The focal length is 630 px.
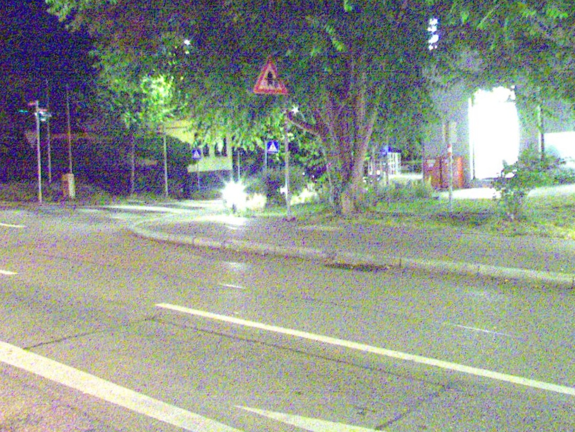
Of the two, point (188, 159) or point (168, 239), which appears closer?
point (168, 239)

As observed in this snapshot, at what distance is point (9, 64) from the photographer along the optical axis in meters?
33.4

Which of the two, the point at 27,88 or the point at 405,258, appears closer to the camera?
the point at 405,258

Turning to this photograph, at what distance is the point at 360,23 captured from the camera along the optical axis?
30.9 ft

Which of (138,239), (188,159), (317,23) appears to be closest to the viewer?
(317,23)

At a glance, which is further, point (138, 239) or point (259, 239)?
point (138, 239)

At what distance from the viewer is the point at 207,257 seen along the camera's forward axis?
9.69 metres

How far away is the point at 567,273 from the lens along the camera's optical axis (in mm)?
7054

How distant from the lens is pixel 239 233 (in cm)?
1130

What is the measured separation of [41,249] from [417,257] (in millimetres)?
6513

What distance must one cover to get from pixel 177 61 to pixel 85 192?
26.6 meters

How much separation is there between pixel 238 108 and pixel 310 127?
67.9 inches

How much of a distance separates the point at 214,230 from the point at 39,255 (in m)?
3.08

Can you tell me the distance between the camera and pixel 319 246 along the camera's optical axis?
9.67 meters

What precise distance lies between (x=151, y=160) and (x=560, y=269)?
33589 mm

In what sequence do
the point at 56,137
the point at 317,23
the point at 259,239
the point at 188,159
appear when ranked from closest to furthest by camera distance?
the point at 317,23 < the point at 259,239 < the point at 188,159 < the point at 56,137

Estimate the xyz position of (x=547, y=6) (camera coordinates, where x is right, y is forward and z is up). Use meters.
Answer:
(3.37, 7.94, 2.63)

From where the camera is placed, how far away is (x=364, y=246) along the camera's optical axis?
9397mm

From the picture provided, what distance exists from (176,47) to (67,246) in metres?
4.00

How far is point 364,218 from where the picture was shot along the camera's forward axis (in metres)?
12.4

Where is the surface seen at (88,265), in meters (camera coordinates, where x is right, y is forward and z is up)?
(-2.80, 9.03, -0.67)

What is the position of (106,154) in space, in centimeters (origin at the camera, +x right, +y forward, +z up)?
(-1121, 3924, 370)

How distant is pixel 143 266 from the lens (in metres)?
8.94
